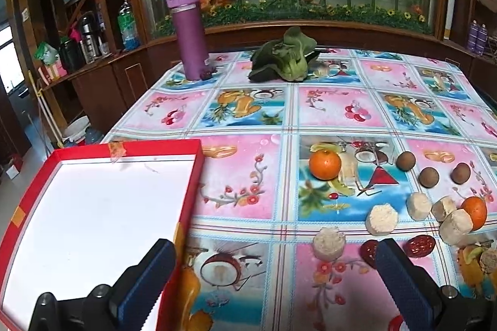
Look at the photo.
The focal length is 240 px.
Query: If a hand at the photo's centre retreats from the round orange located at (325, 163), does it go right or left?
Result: left
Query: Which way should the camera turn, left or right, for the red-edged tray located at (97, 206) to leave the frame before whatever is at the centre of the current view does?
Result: right
